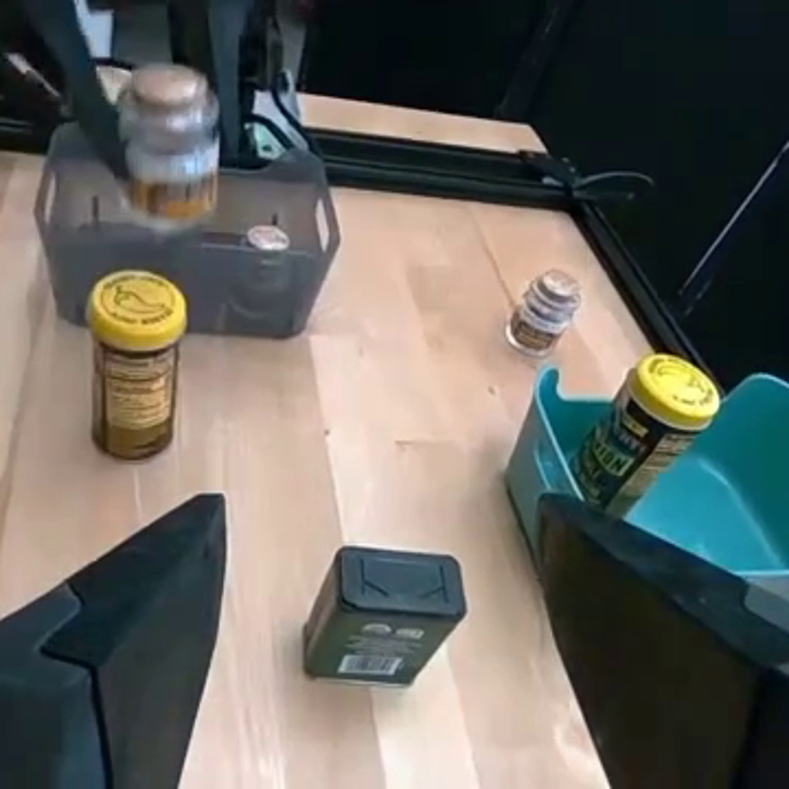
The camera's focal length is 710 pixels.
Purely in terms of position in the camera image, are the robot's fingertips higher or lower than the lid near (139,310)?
Lower.
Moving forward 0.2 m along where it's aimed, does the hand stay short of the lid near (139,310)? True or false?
True.
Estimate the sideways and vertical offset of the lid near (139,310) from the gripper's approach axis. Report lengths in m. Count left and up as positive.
0.096, -0.027
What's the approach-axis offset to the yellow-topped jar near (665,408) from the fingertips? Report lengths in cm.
26.1
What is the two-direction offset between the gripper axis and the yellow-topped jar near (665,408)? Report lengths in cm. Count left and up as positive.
-18.2, -8.4
